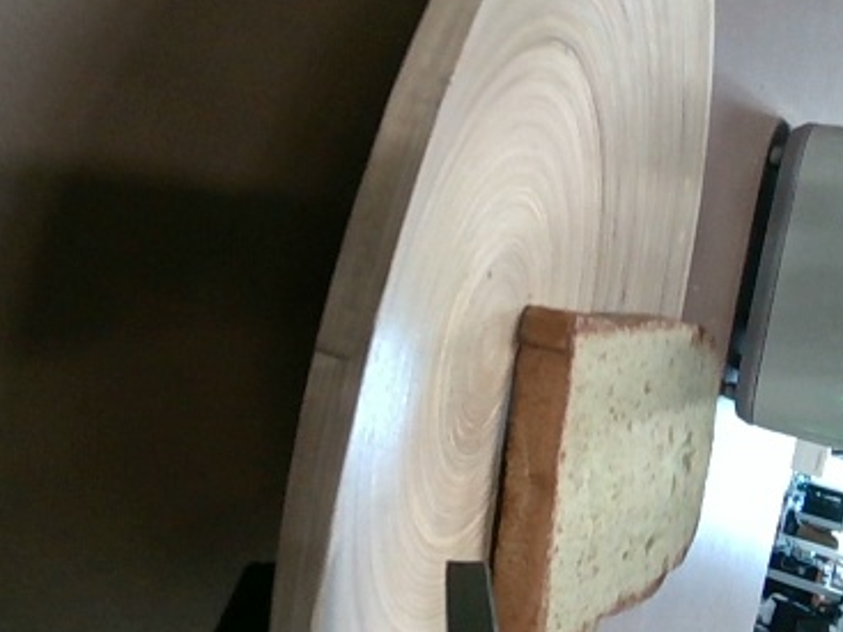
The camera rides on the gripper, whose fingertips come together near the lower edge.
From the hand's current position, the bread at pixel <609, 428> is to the right.
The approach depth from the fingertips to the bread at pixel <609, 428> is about 15 cm.
